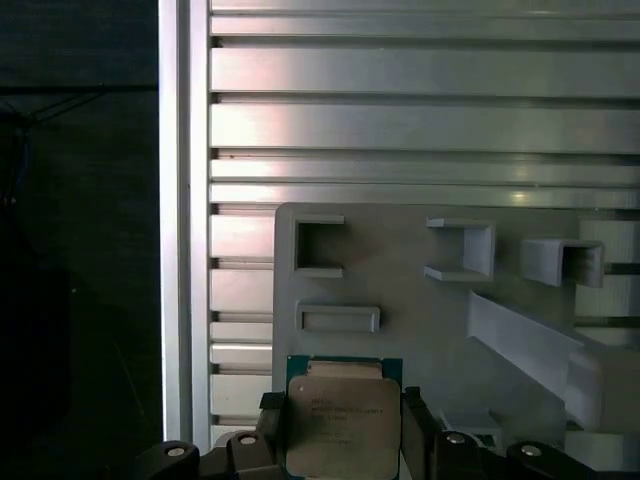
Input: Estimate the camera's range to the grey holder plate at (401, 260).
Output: Somewhere near 28.4 cm.
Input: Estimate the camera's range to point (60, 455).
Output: Somewhere near 118.0 cm.
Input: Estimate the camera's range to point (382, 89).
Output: Somewhere near 28.3 cm.
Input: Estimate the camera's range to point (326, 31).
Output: Somewhere near 28.1 cm.
